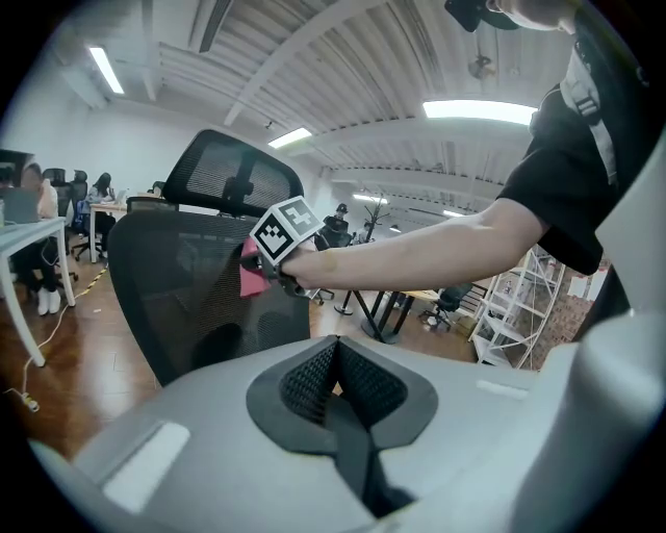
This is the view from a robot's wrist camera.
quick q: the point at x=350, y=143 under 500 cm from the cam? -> yes
